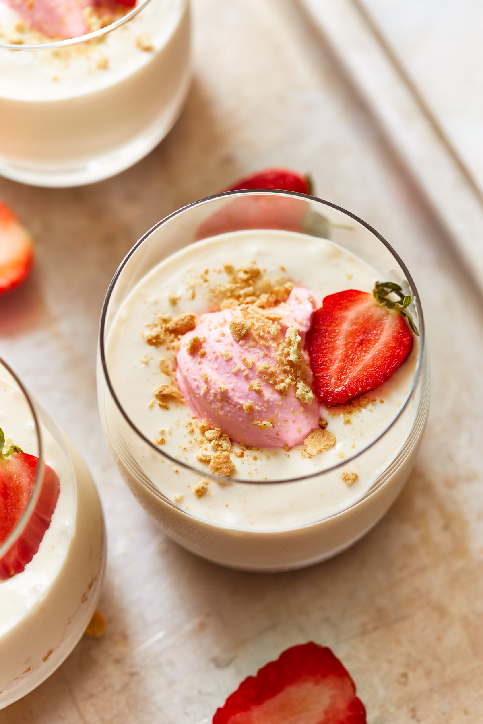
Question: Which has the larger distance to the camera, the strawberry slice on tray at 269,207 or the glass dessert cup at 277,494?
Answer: the strawberry slice on tray

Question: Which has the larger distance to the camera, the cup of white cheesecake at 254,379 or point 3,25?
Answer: point 3,25

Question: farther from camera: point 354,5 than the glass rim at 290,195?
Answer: yes

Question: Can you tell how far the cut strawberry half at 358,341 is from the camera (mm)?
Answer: around 285 mm

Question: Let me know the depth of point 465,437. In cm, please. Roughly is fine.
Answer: around 33 cm

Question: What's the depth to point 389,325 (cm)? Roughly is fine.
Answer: around 29 cm

